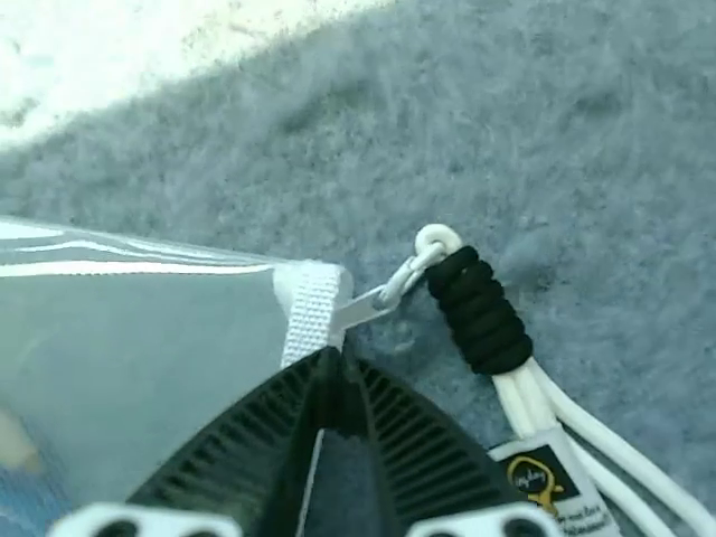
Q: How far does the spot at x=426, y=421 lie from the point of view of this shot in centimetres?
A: 10.1 cm
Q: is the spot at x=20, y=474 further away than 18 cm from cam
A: no
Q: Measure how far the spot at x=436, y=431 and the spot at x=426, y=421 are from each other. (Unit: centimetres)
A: 0.3 cm
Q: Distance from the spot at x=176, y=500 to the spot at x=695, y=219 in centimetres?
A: 14.4 cm
